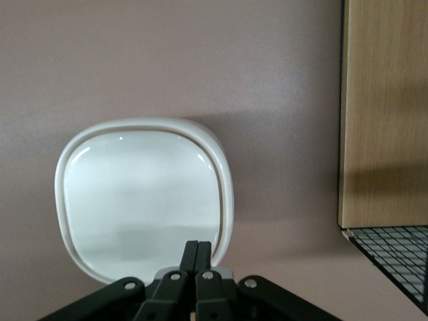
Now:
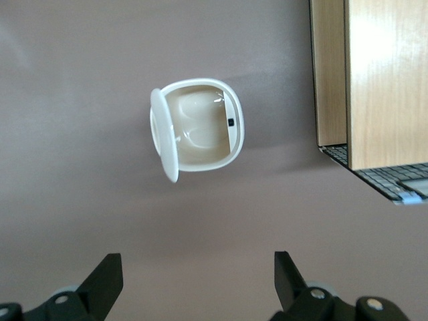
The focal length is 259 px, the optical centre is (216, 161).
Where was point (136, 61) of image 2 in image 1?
[70, 76]
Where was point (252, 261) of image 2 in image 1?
out of view
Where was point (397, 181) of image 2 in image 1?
out of view
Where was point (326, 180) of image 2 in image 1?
[347, 274]
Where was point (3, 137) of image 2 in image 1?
out of view
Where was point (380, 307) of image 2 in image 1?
on the gripper
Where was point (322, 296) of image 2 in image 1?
on the gripper
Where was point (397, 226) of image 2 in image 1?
out of view
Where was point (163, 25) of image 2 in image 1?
[116, 24]
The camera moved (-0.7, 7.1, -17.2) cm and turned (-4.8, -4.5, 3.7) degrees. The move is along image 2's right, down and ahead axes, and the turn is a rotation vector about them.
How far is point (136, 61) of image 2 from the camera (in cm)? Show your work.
In image 1: (70, 76)
Lens distortion: small
Corrected for the turn = (70, 76) rotated by (4.8, 4.5, -3.7) degrees = (86, 64)
Disparity in x = 86 − 136 = -50 px
Pixels from centre = 86 − 216 = -130 px
Depth = (focal length × move right − pixels from centre × move ahead) / disparity = (259 × (-0.7) − (-130) × (-17.2)) / (-50) = (-181.3 − 2236) / (-50) = -2417.3 / (-50) = 48.3 cm
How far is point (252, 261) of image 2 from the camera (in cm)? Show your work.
In image 1: out of view, so can't triangulate
Estimated depth ≈ 56.8 cm
